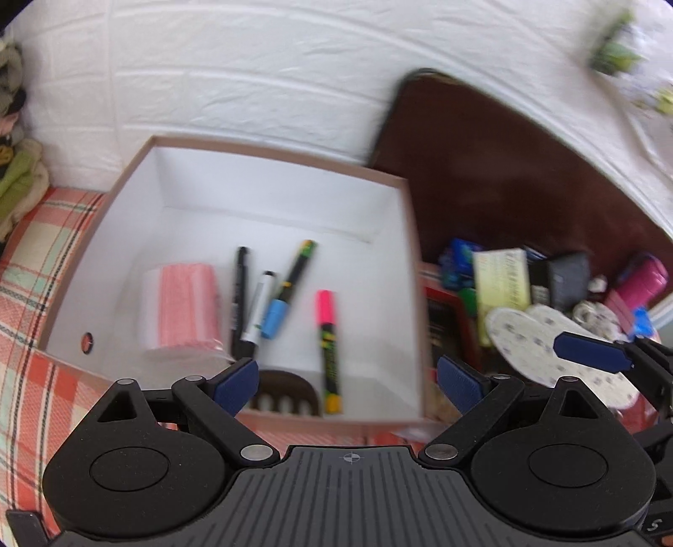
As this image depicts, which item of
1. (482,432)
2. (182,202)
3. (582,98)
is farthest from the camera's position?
(182,202)

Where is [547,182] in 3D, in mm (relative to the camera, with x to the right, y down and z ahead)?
(253, -131, 327)

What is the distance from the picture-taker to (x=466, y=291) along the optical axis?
1.329 feet

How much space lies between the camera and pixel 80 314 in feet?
0.669

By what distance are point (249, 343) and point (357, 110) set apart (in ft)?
0.862

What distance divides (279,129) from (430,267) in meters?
0.286

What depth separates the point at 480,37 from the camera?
0.210m

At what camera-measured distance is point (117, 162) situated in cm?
32.4

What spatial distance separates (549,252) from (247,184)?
1.505 ft

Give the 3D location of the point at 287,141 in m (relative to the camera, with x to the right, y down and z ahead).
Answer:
(-0.070, -0.163, 0.328)

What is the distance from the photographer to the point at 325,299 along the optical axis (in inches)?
14.10

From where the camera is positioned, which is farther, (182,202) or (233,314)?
(182,202)

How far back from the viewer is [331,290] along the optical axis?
0.382 meters

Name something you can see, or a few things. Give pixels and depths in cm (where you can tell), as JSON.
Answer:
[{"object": "blue packet", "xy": [458, 261], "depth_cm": 40.6}, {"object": "yellow-green card", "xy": [500, 282], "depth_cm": 36.7}, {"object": "pink packet", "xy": [185, 307], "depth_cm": 28.4}, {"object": "floral white cloth", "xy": [542, 349], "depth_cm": 31.1}, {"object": "magenta case", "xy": [643, 282]}, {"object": "blue-capped marker", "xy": [290, 290], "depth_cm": 35.2}]

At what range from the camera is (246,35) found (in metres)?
0.216

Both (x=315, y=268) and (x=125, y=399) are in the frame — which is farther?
(x=315, y=268)

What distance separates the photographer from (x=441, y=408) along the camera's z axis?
31.0cm

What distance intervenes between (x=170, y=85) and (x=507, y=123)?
1.206 ft
